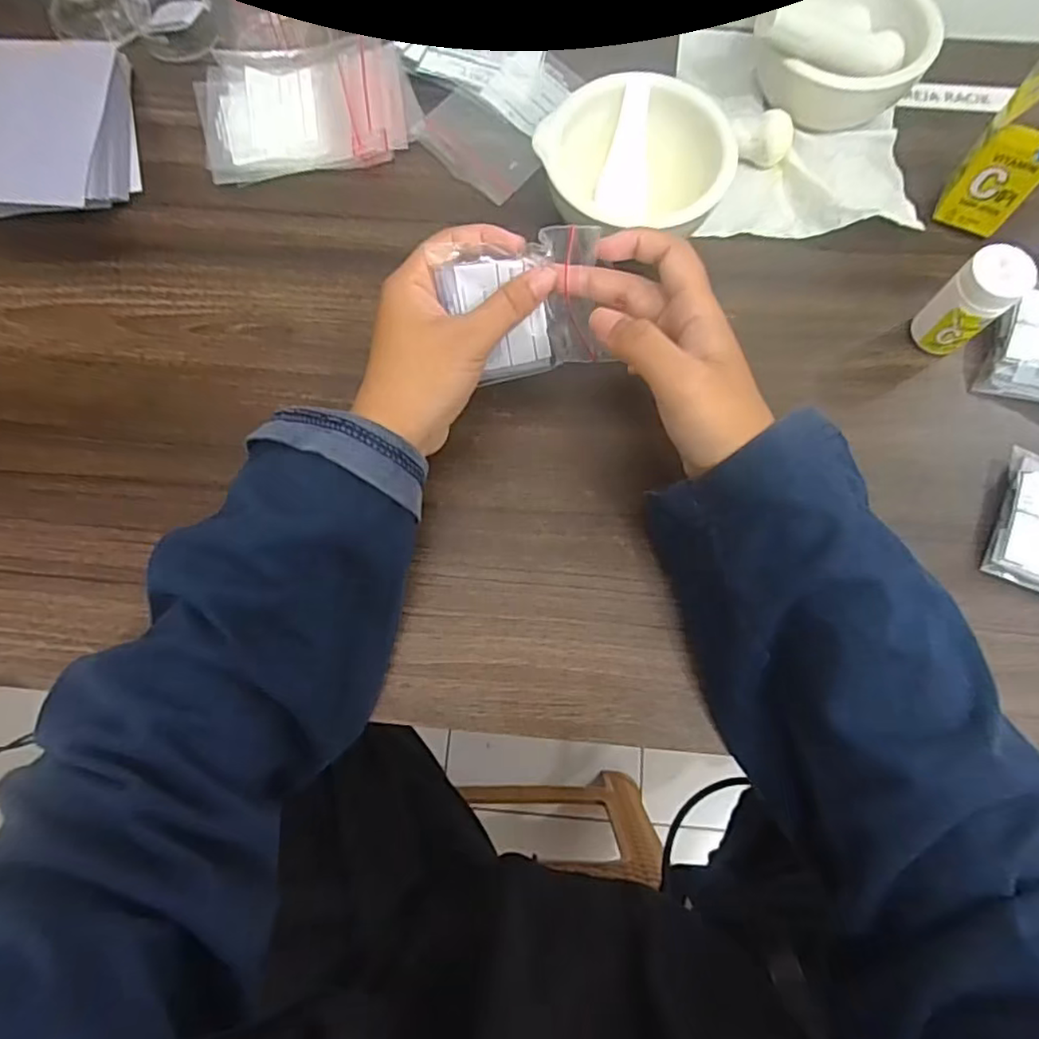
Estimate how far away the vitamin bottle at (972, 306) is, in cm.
31.3
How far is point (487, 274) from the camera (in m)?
0.285
